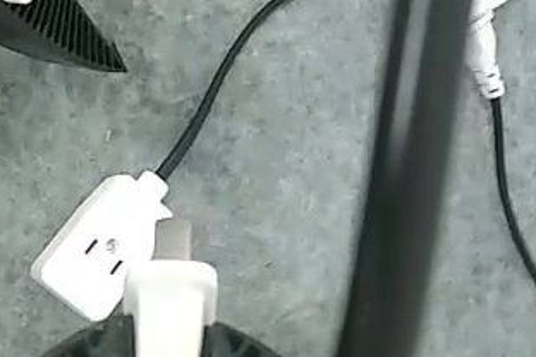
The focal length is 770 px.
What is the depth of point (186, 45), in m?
0.301
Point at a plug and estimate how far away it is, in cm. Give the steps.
Position in the image: (109, 235)
Edge pixels: (61, 300), (159, 178)
Size in pixels = √((159 - 61)² + (300 - 178)²) = 156 px
Real size ≈ 5.7 cm
Distance from the camera = focal length × real size / size in pixels = 770 × 5.7 / 156 = 28.1 cm
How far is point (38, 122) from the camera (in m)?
0.281
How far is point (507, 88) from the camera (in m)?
0.362
